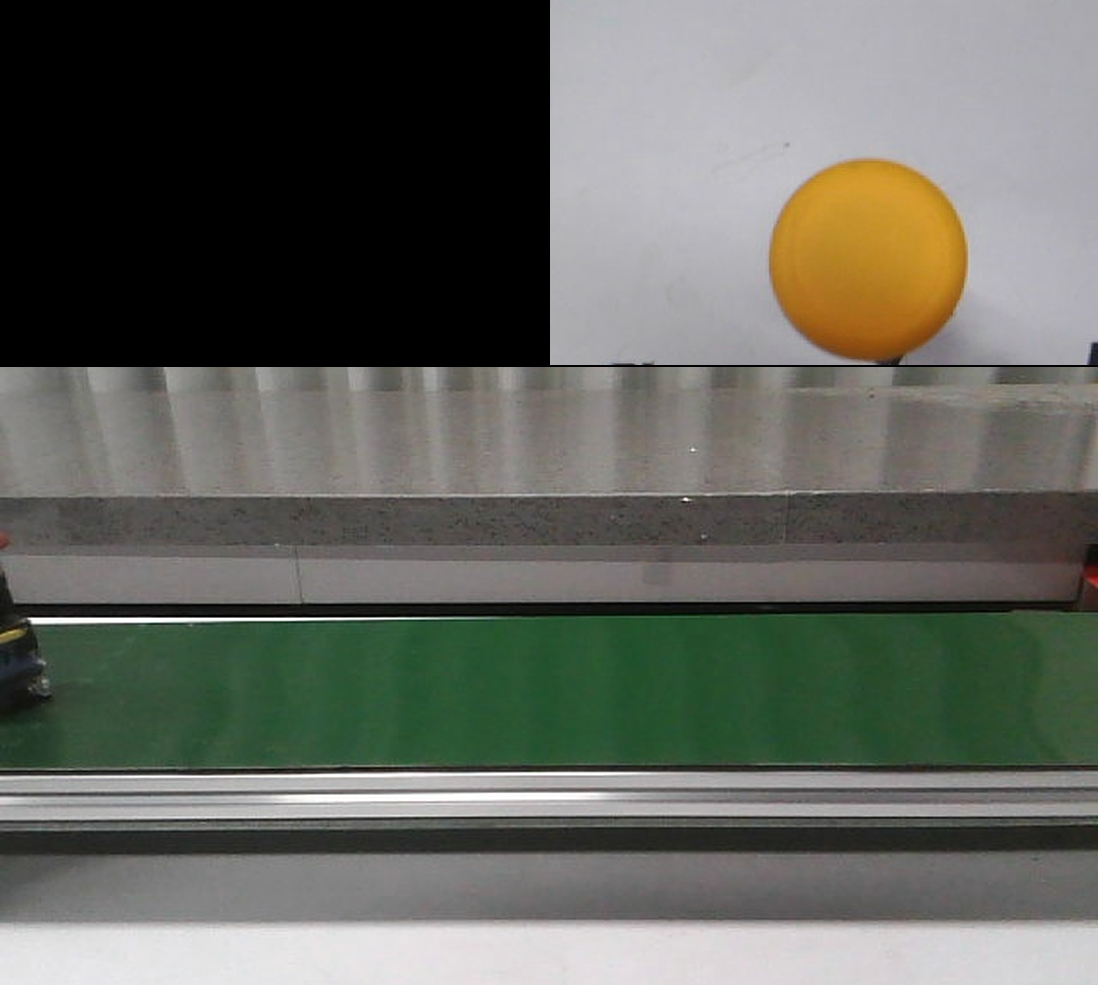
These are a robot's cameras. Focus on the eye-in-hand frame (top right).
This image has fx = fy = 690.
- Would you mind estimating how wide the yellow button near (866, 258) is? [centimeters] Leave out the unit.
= 3.9
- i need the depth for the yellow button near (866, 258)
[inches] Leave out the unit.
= 5.2
